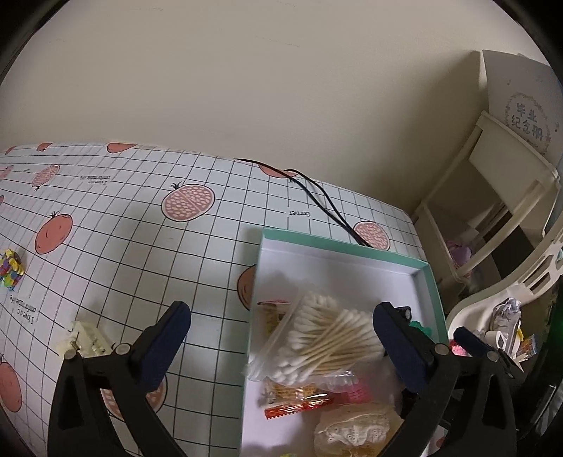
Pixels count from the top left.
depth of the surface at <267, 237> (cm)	22
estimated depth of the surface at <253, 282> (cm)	20
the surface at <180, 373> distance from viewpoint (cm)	14
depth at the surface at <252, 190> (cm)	29
